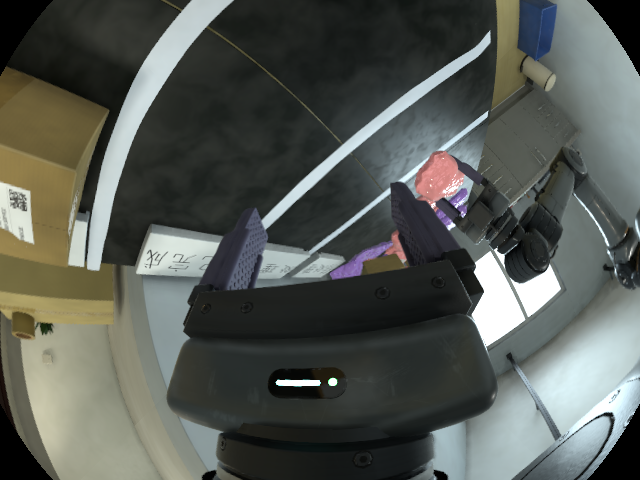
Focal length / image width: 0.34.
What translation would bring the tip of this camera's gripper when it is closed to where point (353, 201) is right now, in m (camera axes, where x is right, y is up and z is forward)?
(0.075, 0.069, 0.344)

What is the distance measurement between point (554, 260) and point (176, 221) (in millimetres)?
3169

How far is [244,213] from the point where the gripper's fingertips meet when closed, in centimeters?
5.7

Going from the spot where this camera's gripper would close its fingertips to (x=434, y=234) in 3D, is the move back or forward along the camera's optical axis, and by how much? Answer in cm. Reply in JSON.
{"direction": "back", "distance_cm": 6.5}

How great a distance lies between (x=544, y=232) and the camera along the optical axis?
0.729 feet

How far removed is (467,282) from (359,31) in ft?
0.867

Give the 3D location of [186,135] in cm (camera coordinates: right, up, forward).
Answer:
(-14.8, 11.6, 18.9)

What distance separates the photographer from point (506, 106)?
4.778 ft

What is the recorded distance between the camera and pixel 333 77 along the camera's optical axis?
20.7cm

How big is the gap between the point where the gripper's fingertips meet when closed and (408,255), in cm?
6.7

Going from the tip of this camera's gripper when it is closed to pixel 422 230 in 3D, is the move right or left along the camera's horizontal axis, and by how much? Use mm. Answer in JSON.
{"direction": "right", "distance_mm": 44}

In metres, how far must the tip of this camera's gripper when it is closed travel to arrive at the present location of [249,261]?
0.062

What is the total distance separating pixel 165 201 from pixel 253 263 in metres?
0.219

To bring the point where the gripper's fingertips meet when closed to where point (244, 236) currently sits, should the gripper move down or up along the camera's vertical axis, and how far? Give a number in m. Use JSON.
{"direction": "down", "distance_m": 0.019}

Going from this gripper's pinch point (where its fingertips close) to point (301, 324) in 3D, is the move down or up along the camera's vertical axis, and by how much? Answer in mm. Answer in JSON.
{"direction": "down", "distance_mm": 44}

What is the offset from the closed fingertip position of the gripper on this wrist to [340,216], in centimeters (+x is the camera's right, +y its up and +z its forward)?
(4.8, 3.8, 38.1)

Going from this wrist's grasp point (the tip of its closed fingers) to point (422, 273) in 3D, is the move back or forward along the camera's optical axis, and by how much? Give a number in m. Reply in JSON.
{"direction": "back", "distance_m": 0.090}

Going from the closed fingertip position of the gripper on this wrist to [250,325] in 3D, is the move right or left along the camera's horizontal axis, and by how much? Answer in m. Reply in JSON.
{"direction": "left", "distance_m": 0.024}

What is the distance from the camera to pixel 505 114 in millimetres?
1428

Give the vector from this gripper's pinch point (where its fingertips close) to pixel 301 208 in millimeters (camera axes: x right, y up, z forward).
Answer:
(-40, 42, 274)
